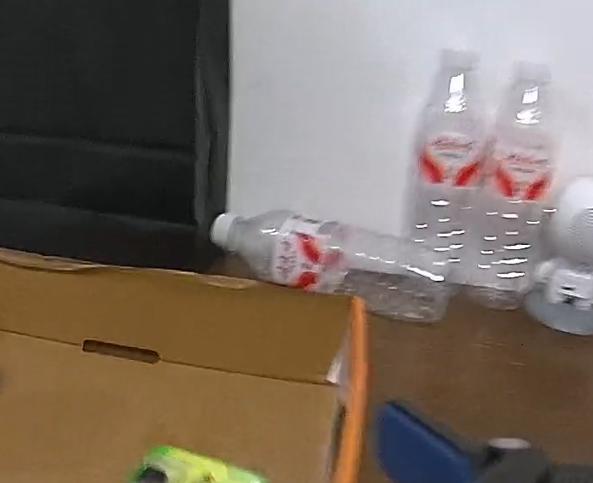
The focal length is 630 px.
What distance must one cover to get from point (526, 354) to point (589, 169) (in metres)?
0.199

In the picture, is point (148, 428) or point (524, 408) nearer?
point (148, 428)

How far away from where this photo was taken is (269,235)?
568mm

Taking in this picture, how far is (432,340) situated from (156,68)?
320 millimetres

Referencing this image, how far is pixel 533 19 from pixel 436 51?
101mm

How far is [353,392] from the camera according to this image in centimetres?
31.4

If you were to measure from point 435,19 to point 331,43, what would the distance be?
0.103 meters

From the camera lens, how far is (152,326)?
43.8cm

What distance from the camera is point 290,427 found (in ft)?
1.288

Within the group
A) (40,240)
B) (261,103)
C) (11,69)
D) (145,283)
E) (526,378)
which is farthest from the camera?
(261,103)

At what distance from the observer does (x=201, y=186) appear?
1.768 feet

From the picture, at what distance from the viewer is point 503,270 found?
22.92 inches

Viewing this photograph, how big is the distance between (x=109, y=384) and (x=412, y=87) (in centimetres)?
38.1

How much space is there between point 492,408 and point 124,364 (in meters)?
0.269

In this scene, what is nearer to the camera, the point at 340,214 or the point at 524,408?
the point at 524,408

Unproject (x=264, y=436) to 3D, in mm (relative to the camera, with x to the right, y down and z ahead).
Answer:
(-18, 121, 383)

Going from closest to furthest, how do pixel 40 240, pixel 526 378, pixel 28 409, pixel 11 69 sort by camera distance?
pixel 28 409 < pixel 526 378 < pixel 11 69 < pixel 40 240

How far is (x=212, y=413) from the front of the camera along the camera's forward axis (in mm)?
398

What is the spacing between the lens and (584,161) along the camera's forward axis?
575mm

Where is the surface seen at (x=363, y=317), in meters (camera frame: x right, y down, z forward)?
(0.042, 0.046, 0.388)

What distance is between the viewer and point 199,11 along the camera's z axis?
18.65 inches

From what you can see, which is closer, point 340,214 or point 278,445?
point 278,445

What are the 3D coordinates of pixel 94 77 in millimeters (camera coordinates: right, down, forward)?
(-170, -142, 510)
